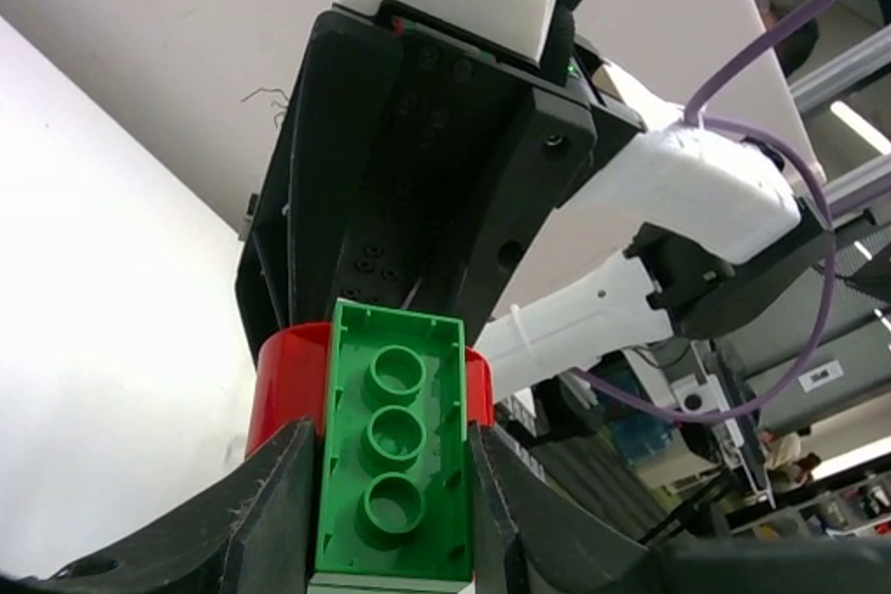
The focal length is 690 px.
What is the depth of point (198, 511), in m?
0.09
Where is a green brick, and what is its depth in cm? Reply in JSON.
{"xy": [393, 507], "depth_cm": 13.8}
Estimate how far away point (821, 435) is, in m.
5.01
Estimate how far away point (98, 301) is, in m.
0.54
